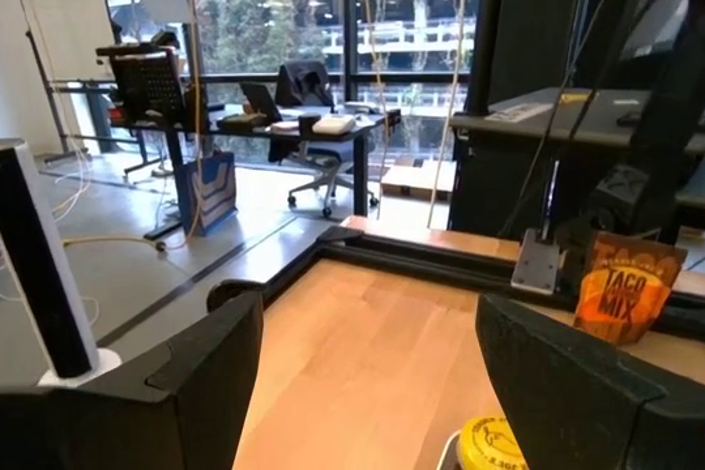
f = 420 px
### Flicking between left and right images of a stereo camera here, which would appear to jump more: the orange packet at [635, 265] or the yellow lid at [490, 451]?
the yellow lid

### If this scene were split into depth-ordered layers for compositing, would the layer for the orange packet at [635, 265] sit below the layer for the yellow lid?
yes

### If I drag the yellow lid straight away from the orange packet at [635, 265], which way does it move in the image, left or right?
left

### Suppose the picture is reflected across a vertical line. Would the yellow lid then sit to the right or left of the orange packet at [635, 265]?
right

